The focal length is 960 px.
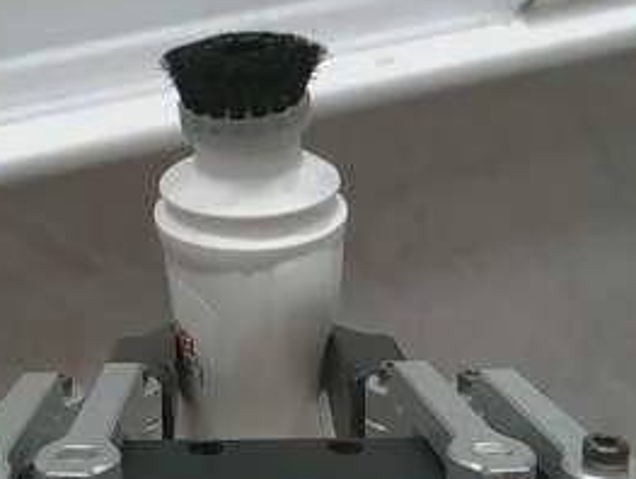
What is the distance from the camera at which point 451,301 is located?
56.6cm

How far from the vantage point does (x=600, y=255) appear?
58.7 cm

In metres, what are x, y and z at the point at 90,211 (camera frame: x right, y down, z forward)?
(-0.120, -0.015, 0.494)

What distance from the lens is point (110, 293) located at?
50.9 cm

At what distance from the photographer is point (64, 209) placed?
0.490m

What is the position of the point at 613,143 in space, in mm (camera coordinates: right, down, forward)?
(169, -57, 572)

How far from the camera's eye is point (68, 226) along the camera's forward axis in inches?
19.41

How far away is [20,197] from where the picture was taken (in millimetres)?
482

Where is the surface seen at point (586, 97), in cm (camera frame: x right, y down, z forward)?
(15.2, -8.3, 56.1)

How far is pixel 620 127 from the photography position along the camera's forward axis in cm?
57.1

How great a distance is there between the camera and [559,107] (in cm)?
55.7

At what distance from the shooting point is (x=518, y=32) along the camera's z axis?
0.425m
